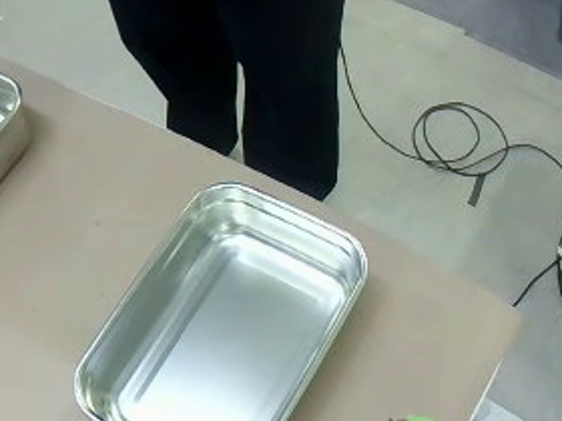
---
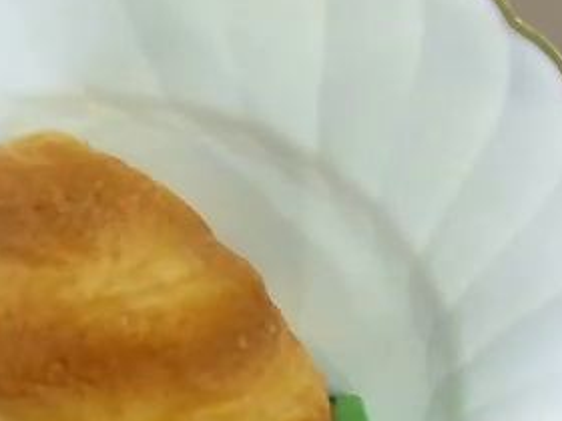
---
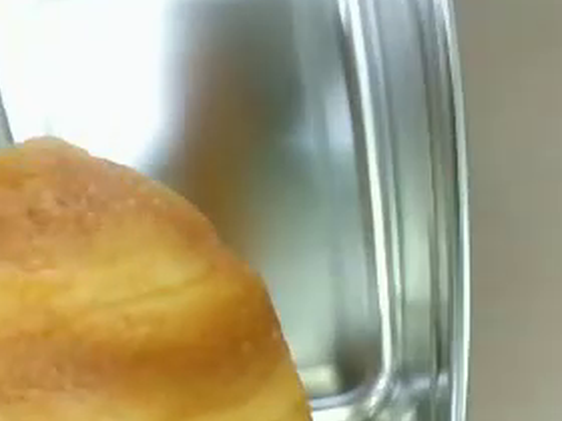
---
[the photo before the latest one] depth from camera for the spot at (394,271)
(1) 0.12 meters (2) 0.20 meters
(1)
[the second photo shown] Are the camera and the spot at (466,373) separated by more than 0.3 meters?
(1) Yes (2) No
(2)
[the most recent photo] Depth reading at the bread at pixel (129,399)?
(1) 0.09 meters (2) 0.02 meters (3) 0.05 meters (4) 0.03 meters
(1)
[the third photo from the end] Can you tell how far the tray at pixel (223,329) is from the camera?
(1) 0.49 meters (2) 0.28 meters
(1)
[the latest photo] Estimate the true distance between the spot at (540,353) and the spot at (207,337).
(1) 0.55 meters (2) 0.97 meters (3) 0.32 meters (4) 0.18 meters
(4)
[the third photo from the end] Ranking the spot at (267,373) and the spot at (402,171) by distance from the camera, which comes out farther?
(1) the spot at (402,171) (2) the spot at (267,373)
(1)
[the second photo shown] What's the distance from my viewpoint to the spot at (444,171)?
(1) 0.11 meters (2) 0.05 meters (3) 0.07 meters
(1)
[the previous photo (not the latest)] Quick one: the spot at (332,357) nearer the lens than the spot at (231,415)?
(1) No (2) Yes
(1)
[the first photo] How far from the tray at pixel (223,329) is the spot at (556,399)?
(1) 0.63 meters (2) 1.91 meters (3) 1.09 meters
(3)
